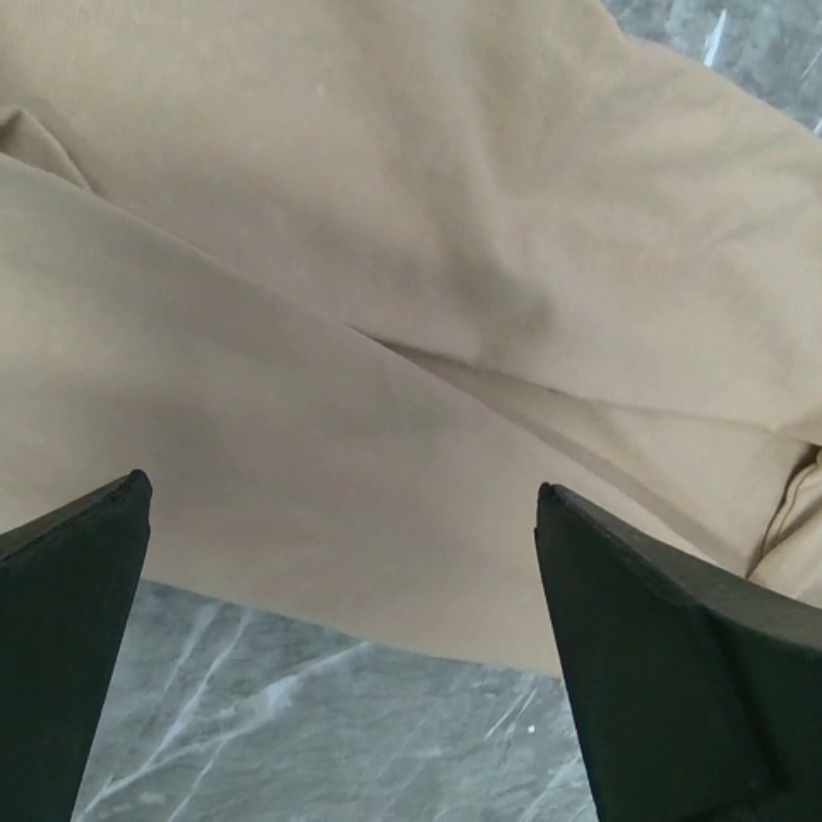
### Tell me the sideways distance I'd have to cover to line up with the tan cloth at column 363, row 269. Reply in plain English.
The left-right offset of the tan cloth with respect to the end effector is 4 millimetres to the right.

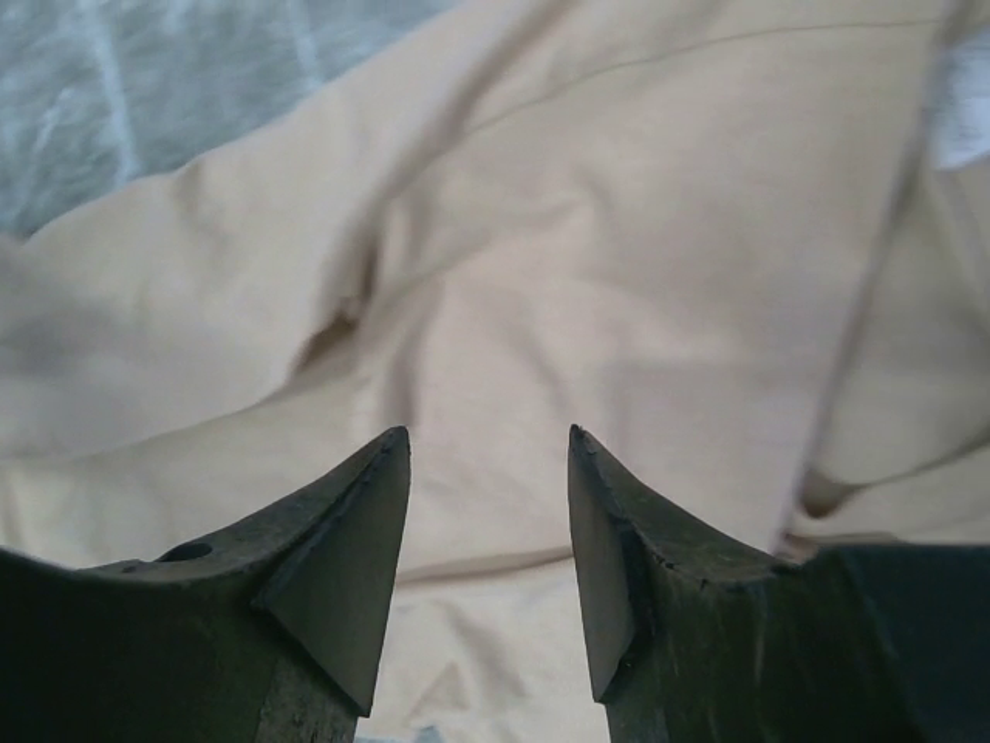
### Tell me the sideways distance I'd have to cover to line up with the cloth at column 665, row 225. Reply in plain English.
The left-right offset of the cloth with respect to the end effector is 57 millimetres to the right.

